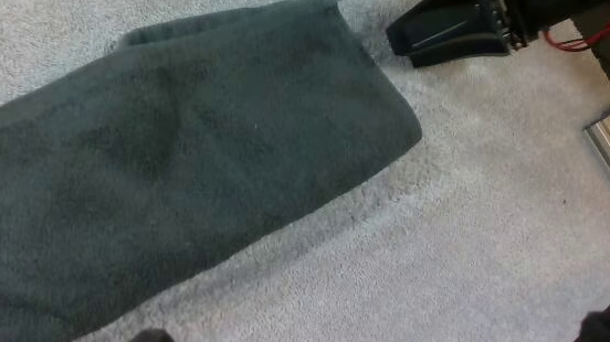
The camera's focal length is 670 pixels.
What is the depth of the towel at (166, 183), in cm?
37.2
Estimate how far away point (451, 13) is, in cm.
41.6
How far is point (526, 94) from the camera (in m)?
0.56
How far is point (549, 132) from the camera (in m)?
0.56
